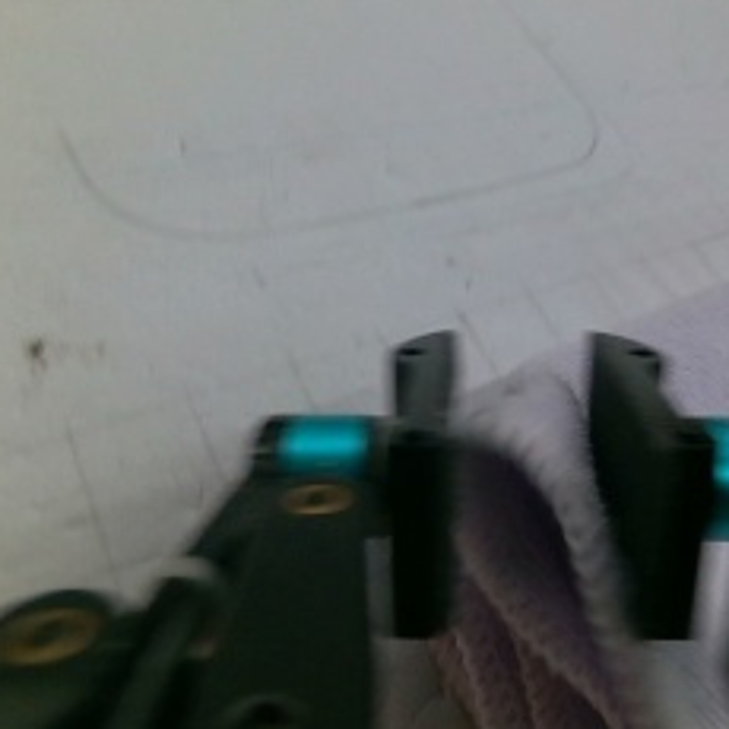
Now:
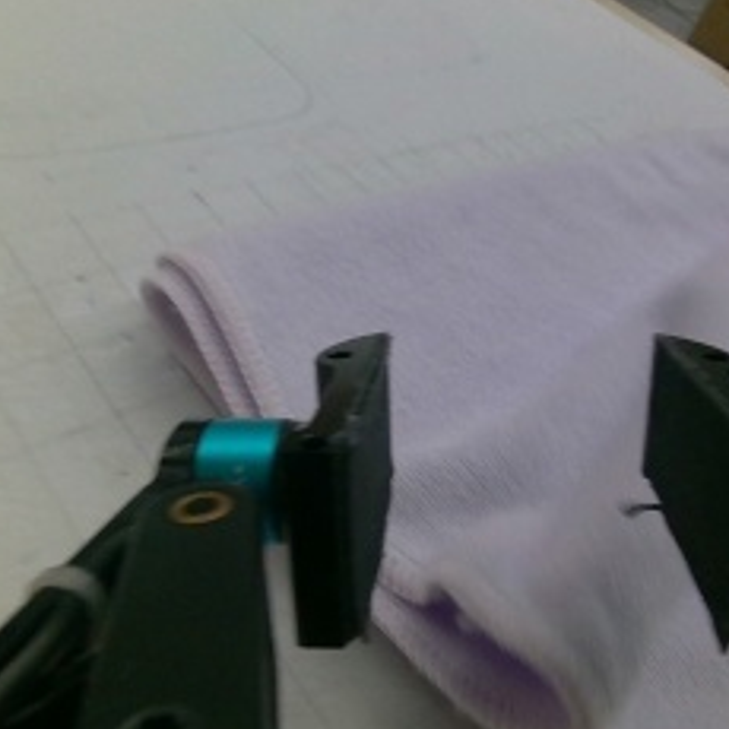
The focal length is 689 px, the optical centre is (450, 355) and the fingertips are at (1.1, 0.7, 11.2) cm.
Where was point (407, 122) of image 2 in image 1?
[719, 175]
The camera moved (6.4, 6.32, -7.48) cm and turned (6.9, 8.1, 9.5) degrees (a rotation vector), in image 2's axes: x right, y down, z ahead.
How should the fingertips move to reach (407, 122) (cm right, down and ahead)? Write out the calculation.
Match in image 1: (719, 175)
Lens distortion: small
Corrected for the turn = (719, 175) rotated by (-6.9, -8.1, -9.5) degrees = (583, 235)
Parallax in x = 583 − 407 = 176 px
Pixels from centre = 583 − 450 = 133 px
Depth = (focal length × move right − pixels from centre × move ahead) ÷ parallax = (689 × 6.4 − 133 × (-7.48)) ÷ 176 = (4409.6 − (-994.84)) ÷ 176 = 5404.44 ÷ 176 = 30.7 cm
Right of the camera = (x − centre x) × depth ÷ focal length = (407 − 450) × 30.7 ÷ 689 = -1.9 cm
Down from the camera = (y − centre y) × depth ÷ focal length = (122 − 355) × 30.7 ÷ 689 = -10.4 cm
From the fingertips = (right, down, depth) − fingertips = (-1.9, -10.4, 30.7) − (1.1, 0.7, 11.2) = (-3.0, -11.1, 19.5) cm
Between the fingers? no
